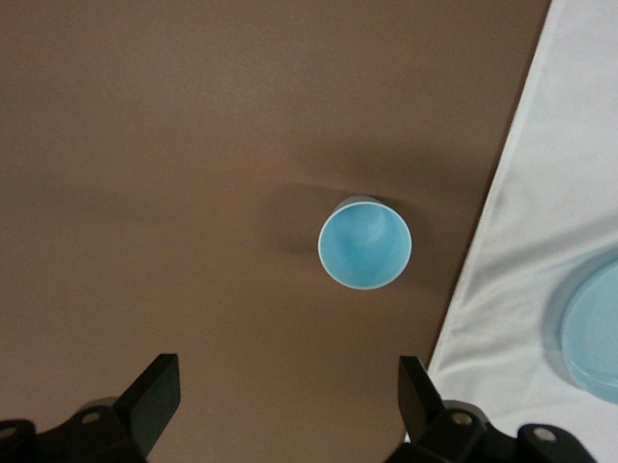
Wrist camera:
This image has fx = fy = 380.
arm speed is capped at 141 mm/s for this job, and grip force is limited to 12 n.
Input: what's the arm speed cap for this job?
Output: 141 mm/s
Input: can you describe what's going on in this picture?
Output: a light blue cup sits on a plain brown surface, with a white cloth along the right side. a pale blue rounded item is partly visible on the cloth, and two black gripper fingers poke in from the bottom edge.
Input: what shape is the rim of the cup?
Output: the rim is round, close to a circle.
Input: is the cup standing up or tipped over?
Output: standing upright
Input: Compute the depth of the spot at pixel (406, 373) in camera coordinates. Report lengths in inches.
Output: Estimated at 5.3 inches.
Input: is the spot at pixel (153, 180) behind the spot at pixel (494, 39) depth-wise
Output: Yes
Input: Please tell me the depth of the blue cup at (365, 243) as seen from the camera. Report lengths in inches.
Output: About 15.3 inches.
